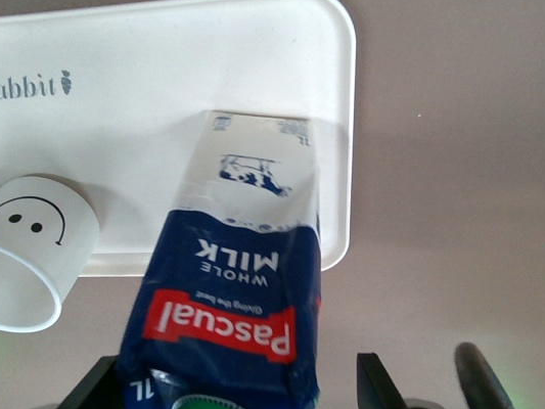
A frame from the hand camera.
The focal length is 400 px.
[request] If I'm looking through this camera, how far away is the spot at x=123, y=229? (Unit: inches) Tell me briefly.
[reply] The spot at x=123, y=229 sits 13.5 inches from the camera.
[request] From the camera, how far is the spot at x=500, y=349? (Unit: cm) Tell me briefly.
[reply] The depth of the spot at x=500, y=349 is 41.0 centimeters.
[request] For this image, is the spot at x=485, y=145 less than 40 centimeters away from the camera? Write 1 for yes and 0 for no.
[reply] 1
